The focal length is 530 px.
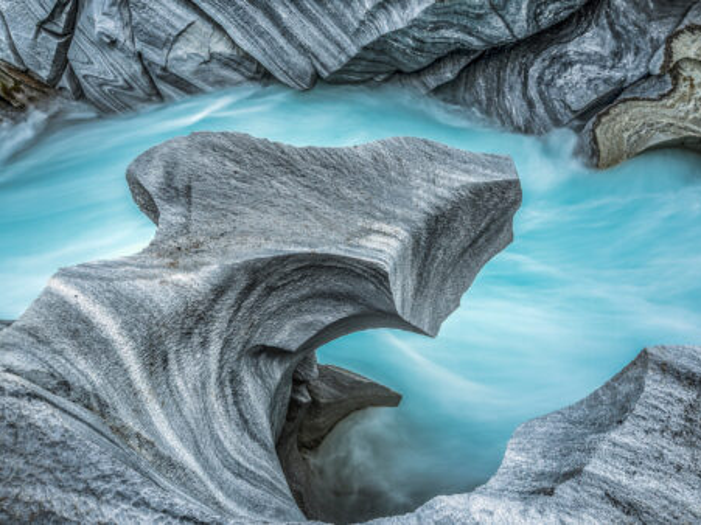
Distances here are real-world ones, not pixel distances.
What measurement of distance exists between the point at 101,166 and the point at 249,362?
4.69 meters

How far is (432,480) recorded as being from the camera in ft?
13.3

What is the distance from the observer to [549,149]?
6088 mm

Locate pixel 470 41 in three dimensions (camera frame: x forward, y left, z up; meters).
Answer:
(5.53, -1.23, 2.29)

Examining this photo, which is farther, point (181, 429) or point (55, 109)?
point (55, 109)

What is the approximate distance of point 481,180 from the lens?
3271 millimetres

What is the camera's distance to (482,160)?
3.48 m

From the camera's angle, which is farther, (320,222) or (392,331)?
(392,331)

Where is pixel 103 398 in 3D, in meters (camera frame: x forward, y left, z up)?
(2.12, 1.01, -0.55)

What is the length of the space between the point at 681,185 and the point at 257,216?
5.03 m

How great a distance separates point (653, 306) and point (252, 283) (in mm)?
4310

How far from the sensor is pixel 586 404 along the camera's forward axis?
254 cm

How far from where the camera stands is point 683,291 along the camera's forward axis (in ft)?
17.6

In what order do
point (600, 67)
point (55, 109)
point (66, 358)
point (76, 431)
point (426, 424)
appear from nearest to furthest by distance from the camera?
point (76, 431)
point (66, 358)
point (426, 424)
point (600, 67)
point (55, 109)

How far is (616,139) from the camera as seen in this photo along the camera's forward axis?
18.7 feet

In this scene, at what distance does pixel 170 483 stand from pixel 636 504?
171 cm

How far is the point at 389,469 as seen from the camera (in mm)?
4195

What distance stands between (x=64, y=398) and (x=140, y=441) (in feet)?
1.14

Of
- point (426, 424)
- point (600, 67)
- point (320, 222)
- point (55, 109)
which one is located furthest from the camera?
point (55, 109)

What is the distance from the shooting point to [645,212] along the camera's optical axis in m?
5.84

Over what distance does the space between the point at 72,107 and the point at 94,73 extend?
771mm

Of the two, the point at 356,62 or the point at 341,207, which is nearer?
the point at 341,207

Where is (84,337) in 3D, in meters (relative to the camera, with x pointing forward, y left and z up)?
(2.22, 1.14, -0.32)
